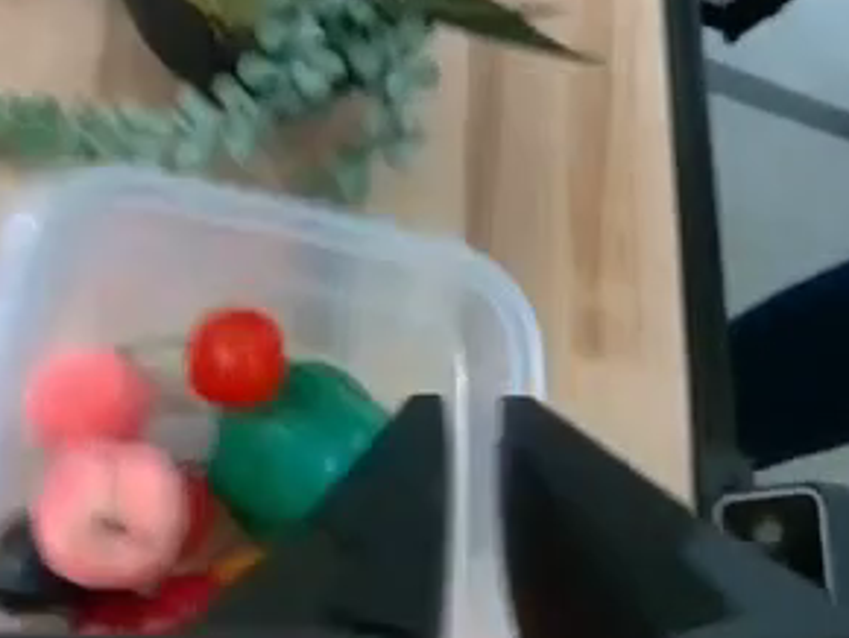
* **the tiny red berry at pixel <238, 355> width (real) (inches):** 0.9
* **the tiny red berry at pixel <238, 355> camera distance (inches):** 8.8
